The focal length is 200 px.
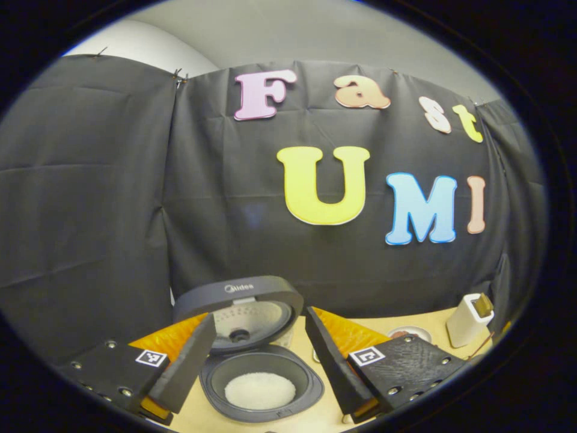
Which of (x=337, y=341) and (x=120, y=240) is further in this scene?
(x=120, y=240)

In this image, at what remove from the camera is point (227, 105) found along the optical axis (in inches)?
28.87

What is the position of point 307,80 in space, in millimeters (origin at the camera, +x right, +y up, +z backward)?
(118, 718, -681)

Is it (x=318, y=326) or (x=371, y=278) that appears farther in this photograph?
(x=371, y=278)

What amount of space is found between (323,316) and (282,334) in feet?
1.054

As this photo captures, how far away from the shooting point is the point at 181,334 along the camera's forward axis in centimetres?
8.4

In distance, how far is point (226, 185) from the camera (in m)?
0.745

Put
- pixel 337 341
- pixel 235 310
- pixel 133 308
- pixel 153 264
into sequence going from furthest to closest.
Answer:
pixel 153 264 > pixel 133 308 > pixel 235 310 > pixel 337 341

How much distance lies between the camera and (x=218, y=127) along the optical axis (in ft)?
2.428

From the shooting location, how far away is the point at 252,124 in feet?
2.387

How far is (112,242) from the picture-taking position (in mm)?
472

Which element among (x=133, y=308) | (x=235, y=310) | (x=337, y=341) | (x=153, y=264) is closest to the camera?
(x=337, y=341)

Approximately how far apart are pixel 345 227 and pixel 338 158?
294 millimetres

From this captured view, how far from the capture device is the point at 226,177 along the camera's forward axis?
0.744 meters

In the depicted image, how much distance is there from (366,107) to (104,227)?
116.5 centimetres

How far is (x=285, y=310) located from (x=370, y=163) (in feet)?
2.121

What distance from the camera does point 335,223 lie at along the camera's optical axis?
69.7 cm

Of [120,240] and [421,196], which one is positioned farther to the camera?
[421,196]

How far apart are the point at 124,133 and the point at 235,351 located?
95.7 cm

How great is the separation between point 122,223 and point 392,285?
3.696 feet

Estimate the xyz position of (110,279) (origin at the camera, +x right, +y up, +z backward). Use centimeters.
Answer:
(-63.8, -26.1, -43.1)

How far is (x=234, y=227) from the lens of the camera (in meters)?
0.745

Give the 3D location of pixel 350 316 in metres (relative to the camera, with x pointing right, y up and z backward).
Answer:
(0.290, -0.490, -0.706)
